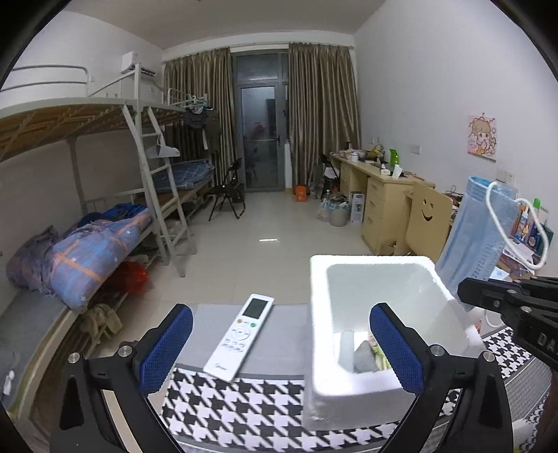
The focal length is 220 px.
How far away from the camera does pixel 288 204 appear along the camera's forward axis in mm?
3220

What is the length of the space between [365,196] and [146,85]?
371.7 centimetres

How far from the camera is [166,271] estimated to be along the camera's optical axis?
1764 millimetres

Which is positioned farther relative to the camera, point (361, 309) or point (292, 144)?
point (292, 144)

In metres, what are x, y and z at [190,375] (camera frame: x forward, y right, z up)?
(0.270, -0.143, -0.210)

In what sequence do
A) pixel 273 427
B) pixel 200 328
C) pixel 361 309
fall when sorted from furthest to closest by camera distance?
pixel 200 328 > pixel 361 309 > pixel 273 427

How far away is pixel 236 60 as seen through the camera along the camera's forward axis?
2.679 metres

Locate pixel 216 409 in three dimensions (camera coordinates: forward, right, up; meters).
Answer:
(0.223, -0.091, -0.234)

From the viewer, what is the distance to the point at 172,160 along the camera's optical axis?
3.275 m

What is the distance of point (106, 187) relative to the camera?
189.3 cm

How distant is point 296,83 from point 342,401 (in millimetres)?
3800

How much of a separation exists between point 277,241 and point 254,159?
205.5 centimetres

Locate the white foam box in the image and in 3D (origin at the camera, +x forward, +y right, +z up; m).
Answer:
(375,265), at (0.252, 0.120, -0.029)

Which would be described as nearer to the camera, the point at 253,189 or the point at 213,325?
the point at 213,325

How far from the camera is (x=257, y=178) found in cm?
377.9

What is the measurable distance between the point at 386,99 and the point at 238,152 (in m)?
2.537

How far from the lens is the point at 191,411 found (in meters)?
0.215

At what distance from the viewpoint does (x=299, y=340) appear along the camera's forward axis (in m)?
0.338
